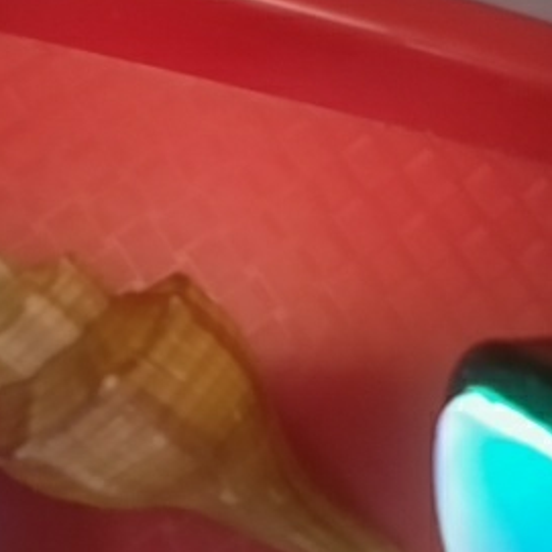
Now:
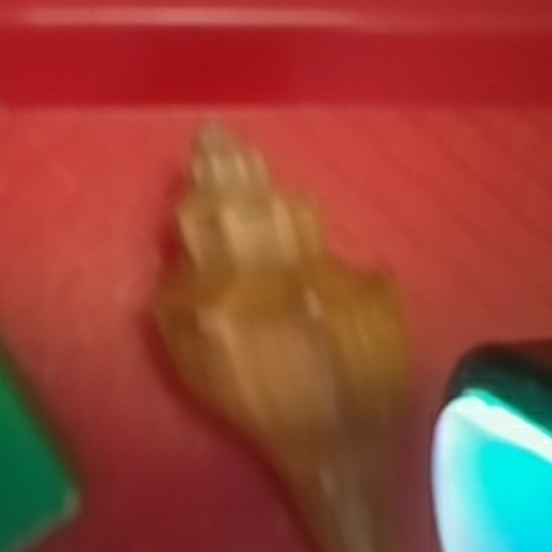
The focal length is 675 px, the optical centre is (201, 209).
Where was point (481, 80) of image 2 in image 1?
[274, 71]
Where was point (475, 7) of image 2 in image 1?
out of view
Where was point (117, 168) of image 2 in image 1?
out of view
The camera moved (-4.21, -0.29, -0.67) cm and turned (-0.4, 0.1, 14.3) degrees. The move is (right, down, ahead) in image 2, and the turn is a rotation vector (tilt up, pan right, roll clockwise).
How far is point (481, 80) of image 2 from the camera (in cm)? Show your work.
In image 1: (274, 71)
Lens distortion: small
Without the rotation = (274, 71) rotated by (0.4, -0.1, -14.3) degrees = (236, 53)
Parallax in x = 236 − 481 = -245 px
Pixels from centre = 236 − 201 = 35 px
Depth = (focal length × move right − pixels from centre × move ahead) / parallax = (675 × (-4.21) − 35 × (-0.67)) / (-245) = (-2841.75 − (-23.45)) / (-245) = -2818.3 / (-245) = 11.5 cm
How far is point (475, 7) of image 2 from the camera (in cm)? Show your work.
In image 1: out of view, so can't triangulate
Depth by eye ≈ 10.6 cm
